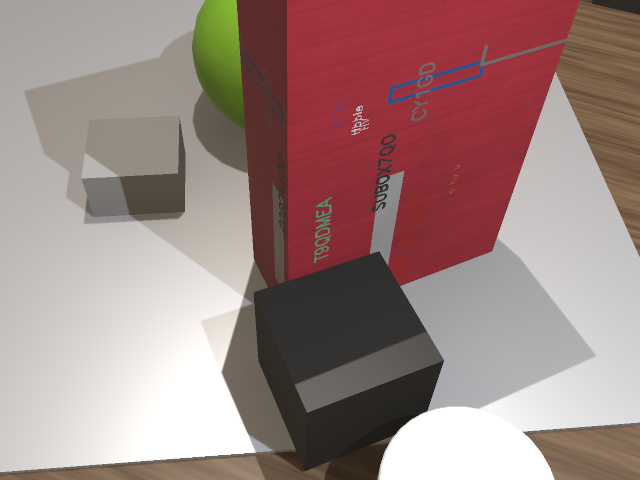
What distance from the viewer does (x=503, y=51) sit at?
203mm

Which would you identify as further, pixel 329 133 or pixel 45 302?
pixel 45 302

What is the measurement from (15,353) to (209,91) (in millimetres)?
125

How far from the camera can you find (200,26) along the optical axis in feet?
0.956

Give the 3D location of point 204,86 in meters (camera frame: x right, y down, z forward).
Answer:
(-0.047, -0.063, 0.300)

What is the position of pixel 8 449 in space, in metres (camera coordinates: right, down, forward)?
(-0.099, 0.067, 0.234)

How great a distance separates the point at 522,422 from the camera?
0.245m

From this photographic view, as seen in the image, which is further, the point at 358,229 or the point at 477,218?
the point at 477,218

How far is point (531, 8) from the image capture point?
19.5cm

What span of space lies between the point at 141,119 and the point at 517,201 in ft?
0.522

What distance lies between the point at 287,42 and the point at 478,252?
0.145 metres

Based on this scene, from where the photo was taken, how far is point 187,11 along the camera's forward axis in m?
0.383

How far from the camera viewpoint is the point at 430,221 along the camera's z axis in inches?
9.93

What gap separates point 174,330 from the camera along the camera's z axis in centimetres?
26.3

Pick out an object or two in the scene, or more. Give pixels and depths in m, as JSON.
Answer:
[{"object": "block", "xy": [135, 166], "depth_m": 0.282}]

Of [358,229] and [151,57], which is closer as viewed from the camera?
[358,229]

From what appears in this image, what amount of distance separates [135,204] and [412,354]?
0.448 feet

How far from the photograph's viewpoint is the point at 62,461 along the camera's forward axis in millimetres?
232
